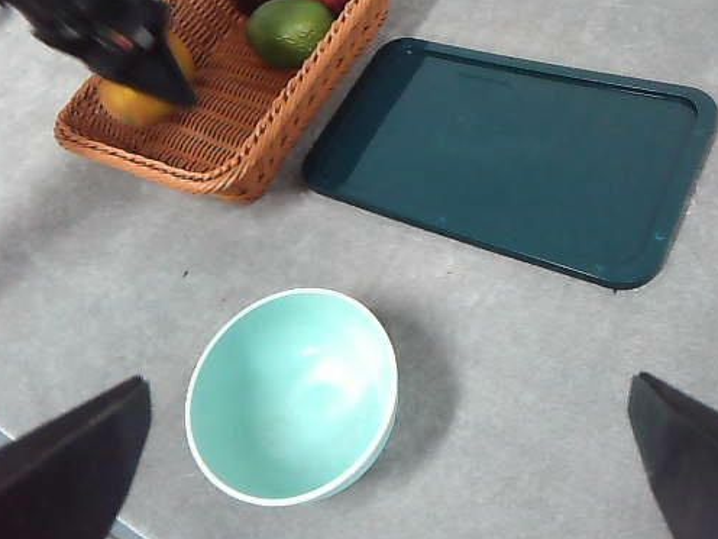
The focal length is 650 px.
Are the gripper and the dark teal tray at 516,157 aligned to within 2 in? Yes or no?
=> No.
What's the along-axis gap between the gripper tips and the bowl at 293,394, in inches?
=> 9.4 in.
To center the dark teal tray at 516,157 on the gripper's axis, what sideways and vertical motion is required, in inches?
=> Right by 3.5 in / down by 1.6 in.
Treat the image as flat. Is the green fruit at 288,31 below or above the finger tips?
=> Above.
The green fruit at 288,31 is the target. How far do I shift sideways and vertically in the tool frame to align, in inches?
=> Left by 3.1 in / up by 1.5 in.
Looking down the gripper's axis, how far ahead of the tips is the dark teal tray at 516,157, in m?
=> 0.347 m.
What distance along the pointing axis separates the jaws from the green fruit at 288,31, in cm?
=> 43.5 cm.
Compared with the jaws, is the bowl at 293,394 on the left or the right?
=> Left.
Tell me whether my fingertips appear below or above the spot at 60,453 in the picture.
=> Above.
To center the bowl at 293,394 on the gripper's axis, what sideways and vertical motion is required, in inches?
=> Left by 2.4 in / down by 6.5 in.
